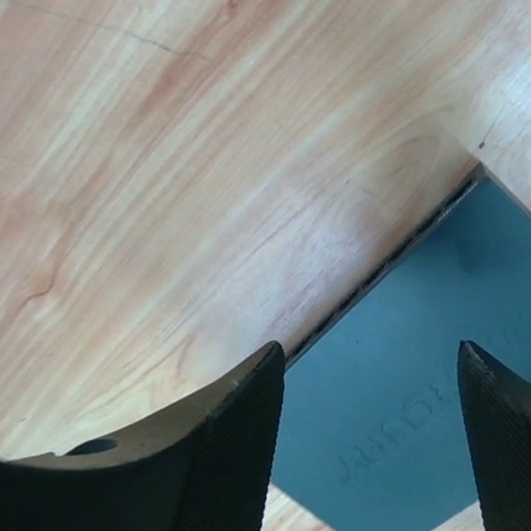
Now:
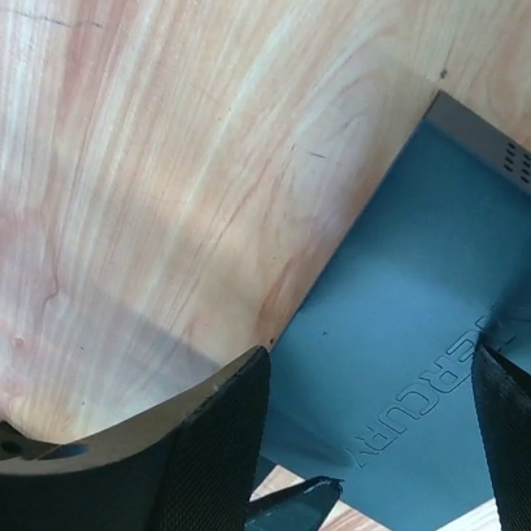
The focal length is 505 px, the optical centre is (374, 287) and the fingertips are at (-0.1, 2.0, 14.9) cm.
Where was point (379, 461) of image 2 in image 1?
[371, 474]
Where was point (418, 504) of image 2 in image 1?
[395, 520]
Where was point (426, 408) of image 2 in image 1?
[428, 418]
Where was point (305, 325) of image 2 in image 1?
[333, 335]
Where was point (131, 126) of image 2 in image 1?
[202, 143]
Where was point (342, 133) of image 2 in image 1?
[392, 177]
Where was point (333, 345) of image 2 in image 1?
[355, 354]
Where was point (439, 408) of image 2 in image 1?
[439, 418]
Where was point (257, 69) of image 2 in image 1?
[336, 116]
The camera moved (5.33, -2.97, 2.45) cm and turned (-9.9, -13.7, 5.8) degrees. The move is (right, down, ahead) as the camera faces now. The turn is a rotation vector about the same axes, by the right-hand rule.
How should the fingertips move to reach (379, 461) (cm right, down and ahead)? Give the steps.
In image 1: (371, 474)
Lens distortion: small
Without the rotation = (371, 474) rotated by (9.9, 13.7, -5.8) degrees = (506, 377)
Parallax in x = 506 - 379 = 127 px
Pixels from centre = 506 - 374 = 132 px
Depth = (focal length · move right - pixels from centre · move ahead) / parallax = (505 · 5.33 - 132 · 2.45) / 127 = (2691.65 - 323.4) / 127 = 2368.25 / 127 = 18.6 cm
Right of the camera = (x - centre x) · depth / focal length = (379 - 374) · 18.6 / 505 = 0.2 cm
Down from the camera = (y - centre y) · depth / focal length = (461 - 287) · 18.6 / 505 = 6.4 cm
Offset = (right, down, depth) - fingertips = (0.2, 6.4, 18.6) - (-0.1, 2.0, 14.9) = (0.3, 4.4, 3.7) cm
Between the fingers? no
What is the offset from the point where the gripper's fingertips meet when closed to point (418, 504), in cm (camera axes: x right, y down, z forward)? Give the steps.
In image 1: (395, 520)
Lens distortion: small
Without the rotation = (395, 520) rotated by (9.9, 13.7, -5.8) degrees = (534, 419)
Parallax in x = 534 - 418 = 116 px
Pixels from centre = 534 - 374 = 160 px
Depth = (focal length · move right - pixels from centre · move ahead) / parallax = (505 · 5.33 - 160 · 2.45) / 116 = (2691.65 - 392) / 116 = 2299.65 / 116 = 19.8 cm
Right of the camera = (x - centre x) · depth / focal length = (418 - 374) · 19.8 / 505 = 1.7 cm
Down from the camera = (y - centre y) · depth / focal length = (504 - 287) · 19.8 / 505 = 8.5 cm
Offset = (right, down, depth) - fingertips = (1.7, 8.5, 19.8) - (-0.1, 2.0, 14.9) = (1.8, 6.5, 4.9) cm
Between the fingers? no
